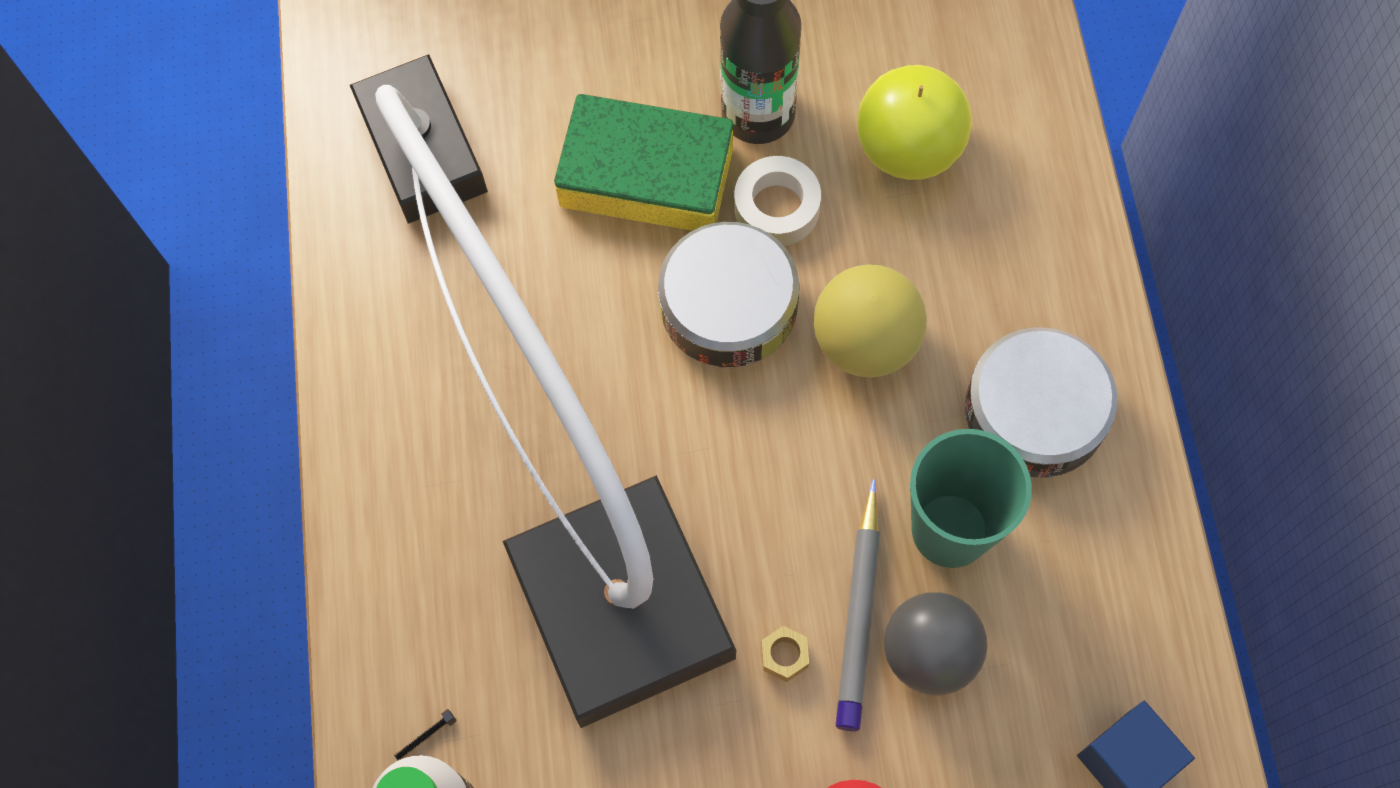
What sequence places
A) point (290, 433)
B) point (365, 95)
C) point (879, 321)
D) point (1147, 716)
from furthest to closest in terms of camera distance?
point (290, 433) > point (365, 95) > point (879, 321) > point (1147, 716)

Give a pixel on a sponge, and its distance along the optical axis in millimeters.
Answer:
[644,162], 1007 millimeters

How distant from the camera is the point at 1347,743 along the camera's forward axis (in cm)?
134.7

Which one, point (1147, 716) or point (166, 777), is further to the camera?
point (166, 777)

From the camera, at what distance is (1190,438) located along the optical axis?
163.5 centimetres

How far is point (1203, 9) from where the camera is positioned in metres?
1.458

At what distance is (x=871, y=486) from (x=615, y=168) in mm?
251

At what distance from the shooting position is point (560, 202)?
3.369 feet

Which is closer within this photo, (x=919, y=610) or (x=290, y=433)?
(x=919, y=610)

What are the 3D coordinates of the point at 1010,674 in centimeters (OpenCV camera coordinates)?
(17.6, 15.9, 92.7)

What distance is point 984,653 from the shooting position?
0.892m

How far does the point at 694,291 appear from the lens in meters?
0.975

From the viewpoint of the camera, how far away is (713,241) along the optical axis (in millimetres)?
986

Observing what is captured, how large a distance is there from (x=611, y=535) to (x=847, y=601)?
0.142 m

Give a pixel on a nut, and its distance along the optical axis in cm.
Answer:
[792, 639], 92.4 cm

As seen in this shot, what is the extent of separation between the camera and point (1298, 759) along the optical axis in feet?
4.797

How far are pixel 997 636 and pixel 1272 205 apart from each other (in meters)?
0.601

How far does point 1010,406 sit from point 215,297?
3.388 feet

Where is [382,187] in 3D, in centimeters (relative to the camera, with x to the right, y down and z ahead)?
(-20.3, -13.2, 104.3)
